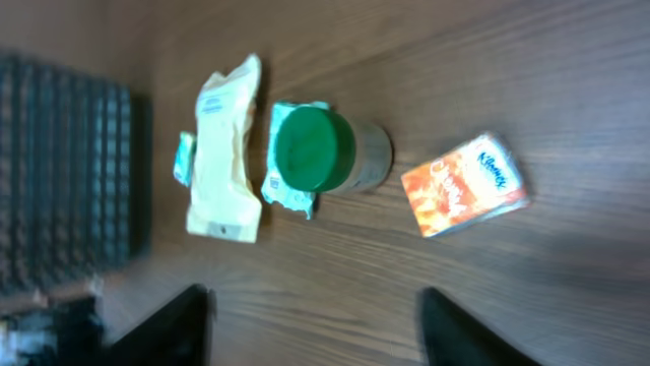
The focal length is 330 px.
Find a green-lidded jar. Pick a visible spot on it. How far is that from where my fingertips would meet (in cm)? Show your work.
Where the fingertips would meet: at (321, 302), depth ≈ 9.5 cm
Green-lidded jar: at (332, 151), depth ≈ 23.6 cm
Forward = object depth - fingertip depth = 23.6 - 9.5 = 14.1 cm
Right of the fingertips ≈ 0.8 cm
Down from the fingertips ≈ -5.6 cm
Total distance = √(forward² + right² + down²) = √(14.1² + 0.8² + (-5.6)²) = 15.2 cm
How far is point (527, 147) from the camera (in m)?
0.229
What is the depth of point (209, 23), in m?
0.506
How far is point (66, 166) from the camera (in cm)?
52.5
